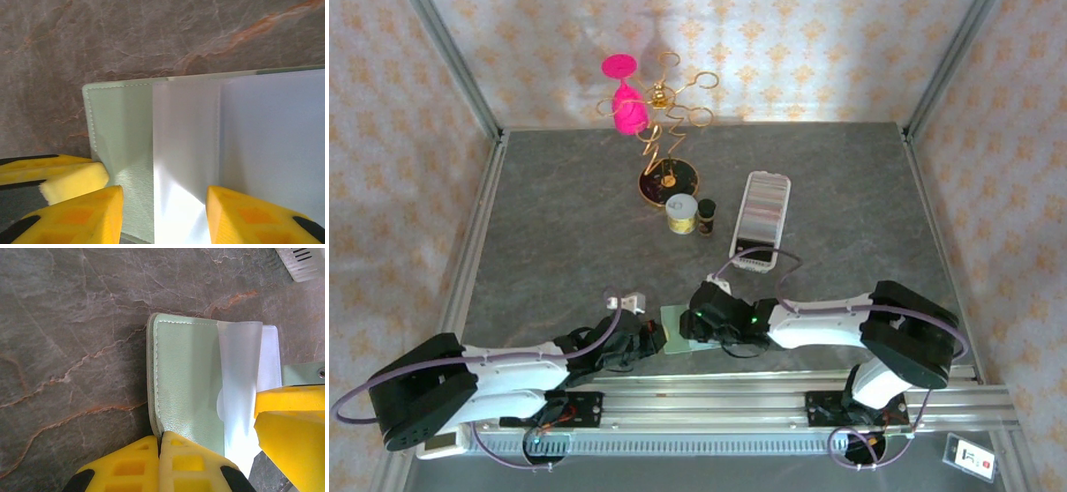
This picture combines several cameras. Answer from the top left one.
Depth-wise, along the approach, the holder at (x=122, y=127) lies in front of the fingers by 4.2 cm.
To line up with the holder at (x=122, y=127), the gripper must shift left.
